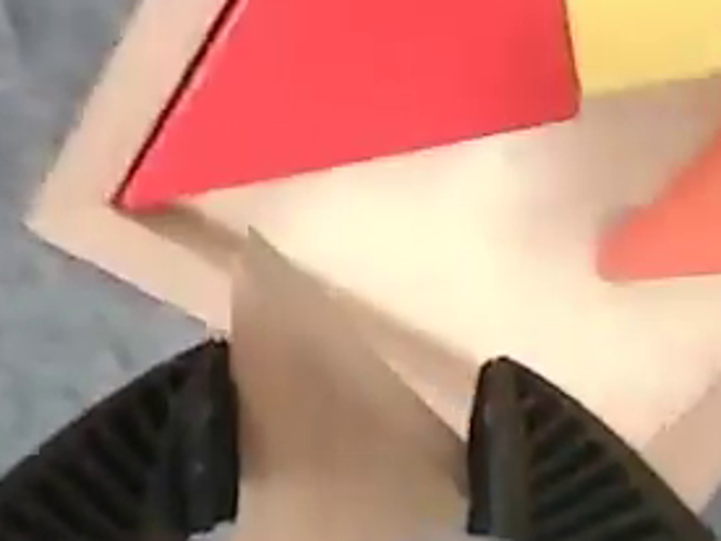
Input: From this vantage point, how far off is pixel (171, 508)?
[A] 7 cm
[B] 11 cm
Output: [B]
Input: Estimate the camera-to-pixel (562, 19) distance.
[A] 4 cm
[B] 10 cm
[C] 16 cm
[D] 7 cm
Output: [C]
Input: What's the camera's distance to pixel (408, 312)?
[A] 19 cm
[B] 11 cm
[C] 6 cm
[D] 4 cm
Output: [A]
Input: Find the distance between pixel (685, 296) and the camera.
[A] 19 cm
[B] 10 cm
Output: [A]
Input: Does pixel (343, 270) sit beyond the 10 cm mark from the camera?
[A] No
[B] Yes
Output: [B]
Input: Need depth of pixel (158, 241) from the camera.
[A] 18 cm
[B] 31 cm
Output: [A]
